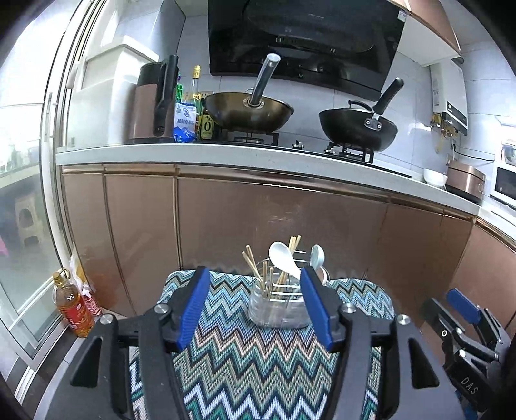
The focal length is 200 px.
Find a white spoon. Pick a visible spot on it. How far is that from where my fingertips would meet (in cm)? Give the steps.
Where the fingertips would meet: at (255, 269), depth ~ 13.1 cm
White spoon: at (280, 256), depth ~ 35.1 cm
Forward = object depth - fingertip depth = 35.1 - 13.1 = 22.0 cm
Right of the fingertips ~ 4.5 cm
Down from the fingertips ~ 3.5 cm
Total distance = sqrt(forward**2 + right**2 + down**2) = sqrt(22.0**2 + 4.5**2 + 3.5**2) = 22.7 cm
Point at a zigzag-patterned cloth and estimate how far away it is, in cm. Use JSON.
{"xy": [239, 369], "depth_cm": 27.3}
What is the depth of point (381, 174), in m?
0.42
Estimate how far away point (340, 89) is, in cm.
80.1
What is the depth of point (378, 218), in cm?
47.2
